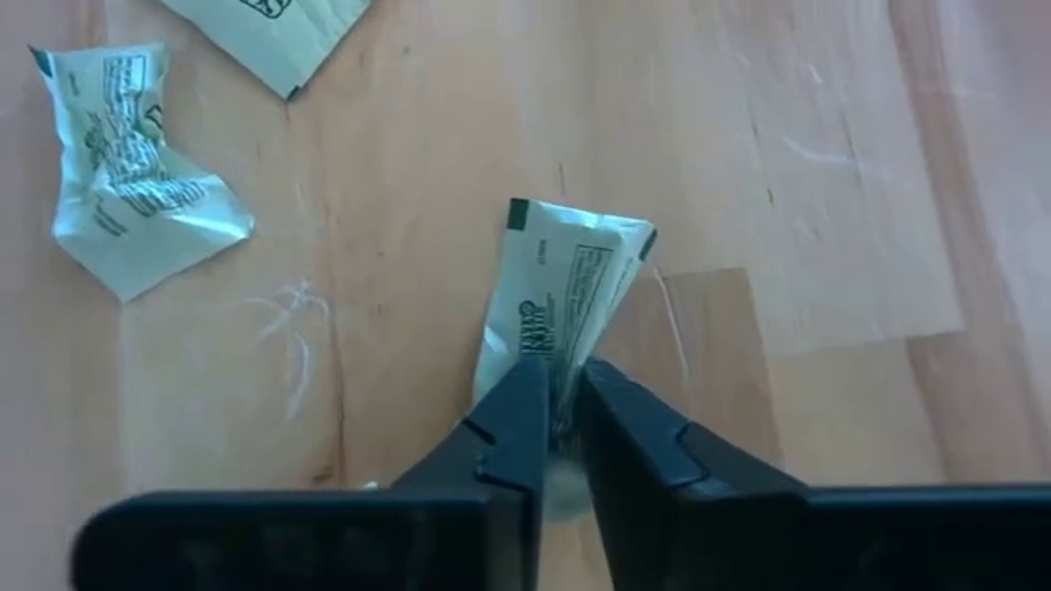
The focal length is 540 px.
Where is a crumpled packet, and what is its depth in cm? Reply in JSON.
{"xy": [132, 164], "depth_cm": 10.1}
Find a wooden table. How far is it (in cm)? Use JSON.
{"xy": [821, 197], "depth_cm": 11.3}
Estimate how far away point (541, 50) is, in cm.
11.5
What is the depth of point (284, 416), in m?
0.106
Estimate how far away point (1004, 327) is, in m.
0.112
